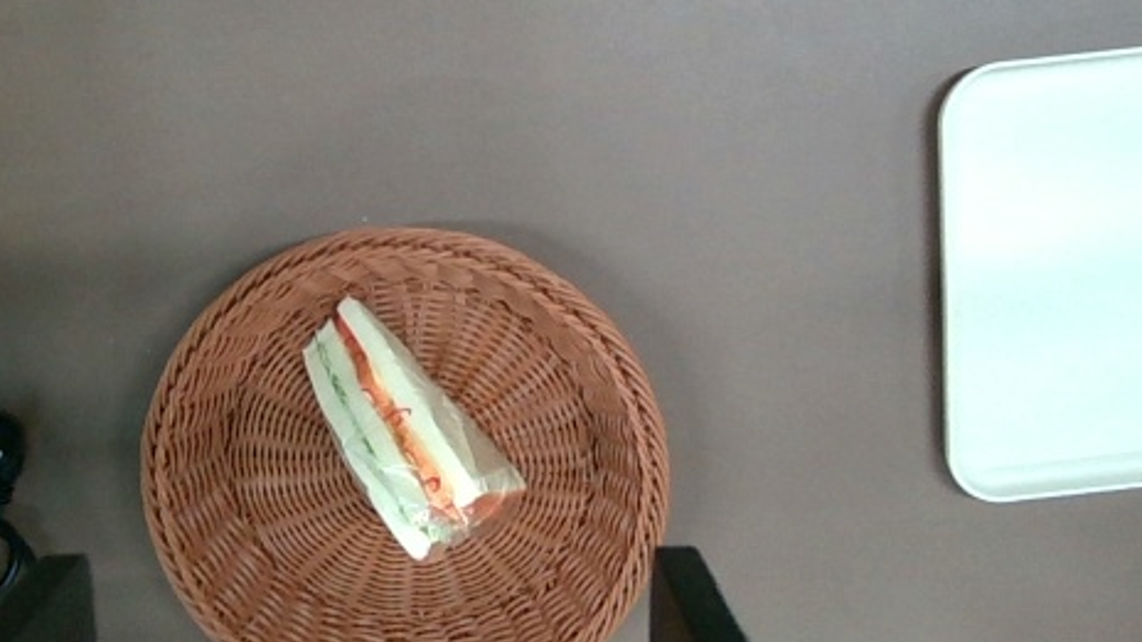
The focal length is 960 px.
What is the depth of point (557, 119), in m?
0.544
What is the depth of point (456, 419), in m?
0.512
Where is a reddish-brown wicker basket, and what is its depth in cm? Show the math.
Pixel: (284, 564)
Edges: (143, 474), (665, 474)
Size in the image = 665 - 143 = 522 px
Actual size ≈ 28.6 cm
Depth = focal length × actual size / size in the image = 960 × 28.6 / 522 = 52.6 cm
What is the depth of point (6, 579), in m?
0.583
